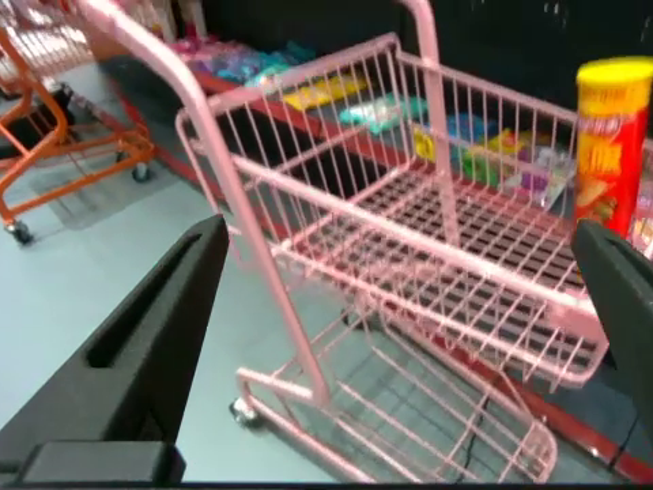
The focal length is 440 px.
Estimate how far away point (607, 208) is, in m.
0.478
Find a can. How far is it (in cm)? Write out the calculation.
Location: (612, 136)
Edge pixels: (578, 139), (643, 148)
Size in pixels = sqrt((643 - 578)^2 + (148 - 139)^2) = 66 px
Real size ≈ 6.2 cm
Distance from the camera = focal length * real size / size in pixels = 440 * 6.2 / 66 = 41.3 cm
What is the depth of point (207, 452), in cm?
94.7
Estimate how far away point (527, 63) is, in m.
0.920
